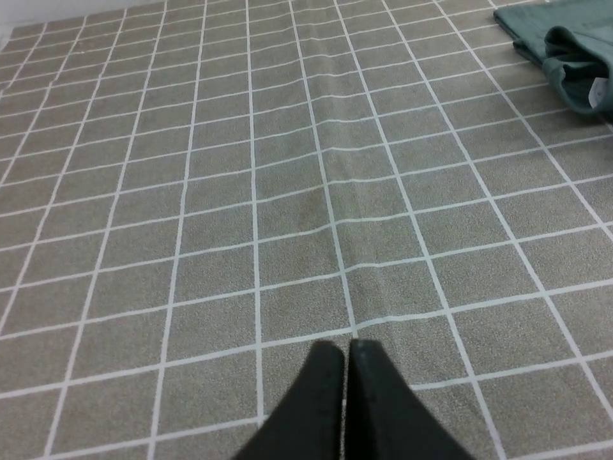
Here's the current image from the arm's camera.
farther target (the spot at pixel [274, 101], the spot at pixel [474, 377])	spot at pixel [274, 101]
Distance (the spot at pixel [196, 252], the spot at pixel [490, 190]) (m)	0.18
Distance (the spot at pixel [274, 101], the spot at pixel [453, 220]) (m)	0.21
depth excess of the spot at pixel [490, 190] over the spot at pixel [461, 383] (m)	0.10
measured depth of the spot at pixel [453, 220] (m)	0.33
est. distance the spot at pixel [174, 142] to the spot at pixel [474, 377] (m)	0.30
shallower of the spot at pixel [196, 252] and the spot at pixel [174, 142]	spot at pixel [196, 252]
